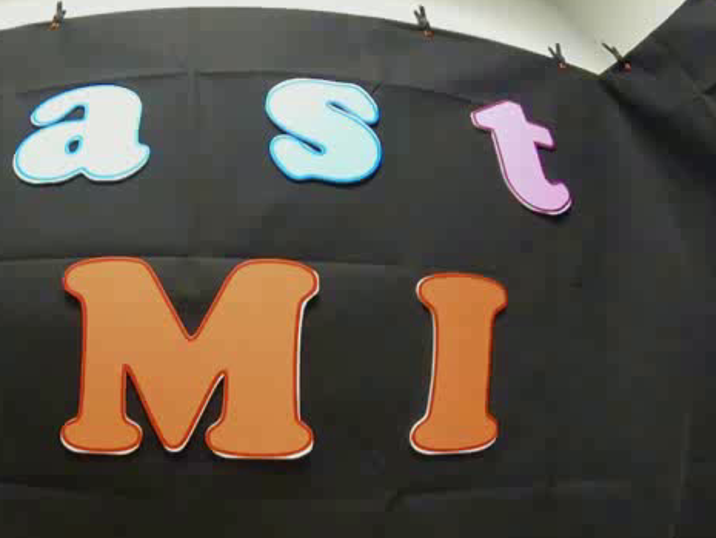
**Question:** Which is more close to camera, the spot at (x=297, y=113) or the spot at (x=396, y=392)?
**Answer:** The spot at (x=396, y=392), I think.

**Question:** Which is more close to camera, the spot at (x=376, y=255) or the spot at (x=388, y=521)?
**Answer:** The spot at (x=388, y=521), I think.

**Question:** Which is more close to camera, the spot at (x=196, y=6) or the spot at (x=133, y=321)?
**Answer:** The spot at (x=133, y=321), I think.

**Question:** Distance from the spot at (x=297, y=113) to the spot at (x=133, y=321)?
**Answer:** It comes to 46.7 cm.

**Question:** What's the camera depth reading for the spot at (x=276, y=449)?
**Answer:** Maybe 58.7 cm.

**Question:** I'd like to know the distance between the spot at (x=376, y=255) and the spot at (x=196, y=6).
**Answer:** I get 69.1 cm.

